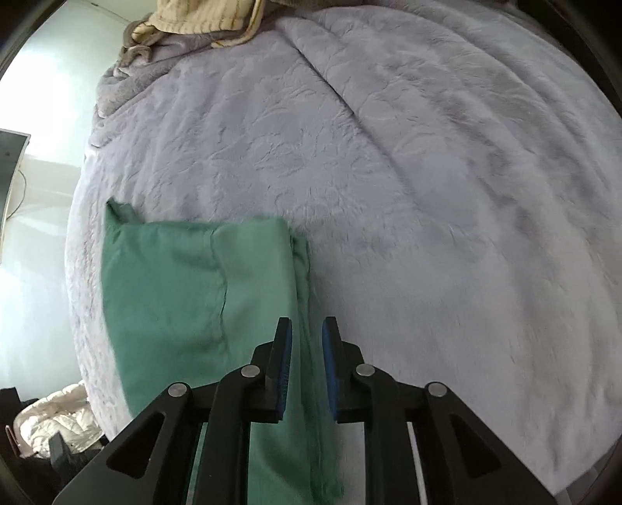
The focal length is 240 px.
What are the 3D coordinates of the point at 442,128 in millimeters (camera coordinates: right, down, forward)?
(104, -103, 142)

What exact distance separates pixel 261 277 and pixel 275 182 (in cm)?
8.8

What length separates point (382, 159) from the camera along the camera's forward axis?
16.5cm

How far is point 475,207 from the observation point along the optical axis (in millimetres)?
135

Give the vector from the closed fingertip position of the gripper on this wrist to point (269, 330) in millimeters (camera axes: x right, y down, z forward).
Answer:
(-24, 6, 15)

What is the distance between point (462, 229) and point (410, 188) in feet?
0.155

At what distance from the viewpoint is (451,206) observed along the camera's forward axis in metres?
0.143

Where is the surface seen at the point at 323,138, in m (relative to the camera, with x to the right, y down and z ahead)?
(0.014, -0.104, 0.183)

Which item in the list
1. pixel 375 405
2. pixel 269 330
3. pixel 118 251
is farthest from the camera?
pixel 118 251

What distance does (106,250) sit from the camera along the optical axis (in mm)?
200

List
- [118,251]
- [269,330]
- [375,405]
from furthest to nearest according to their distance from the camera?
[118,251] > [269,330] > [375,405]

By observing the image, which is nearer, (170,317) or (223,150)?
(170,317)

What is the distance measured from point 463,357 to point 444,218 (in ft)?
0.318

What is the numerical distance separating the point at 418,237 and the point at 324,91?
0.160 meters

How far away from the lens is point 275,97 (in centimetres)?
20.1

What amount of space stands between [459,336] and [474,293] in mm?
30

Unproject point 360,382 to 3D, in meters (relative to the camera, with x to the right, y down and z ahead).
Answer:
(0.018, 0.040, 0.072)

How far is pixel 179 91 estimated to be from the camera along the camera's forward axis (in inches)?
10.34

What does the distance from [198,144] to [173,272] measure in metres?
0.146

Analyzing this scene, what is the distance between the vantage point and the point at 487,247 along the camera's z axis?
13.1 cm

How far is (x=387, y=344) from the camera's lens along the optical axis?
153 millimetres

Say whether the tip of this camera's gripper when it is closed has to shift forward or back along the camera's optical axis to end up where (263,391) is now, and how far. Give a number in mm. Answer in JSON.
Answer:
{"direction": "back", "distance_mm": 58}

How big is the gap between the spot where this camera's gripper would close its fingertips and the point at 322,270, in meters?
0.055

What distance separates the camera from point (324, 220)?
17.7 centimetres

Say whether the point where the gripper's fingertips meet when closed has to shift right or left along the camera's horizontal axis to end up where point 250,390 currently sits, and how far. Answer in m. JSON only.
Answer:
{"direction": "left", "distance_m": 0.020}

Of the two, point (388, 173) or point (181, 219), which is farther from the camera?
point (181, 219)

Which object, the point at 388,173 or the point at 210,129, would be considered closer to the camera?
the point at 388,173
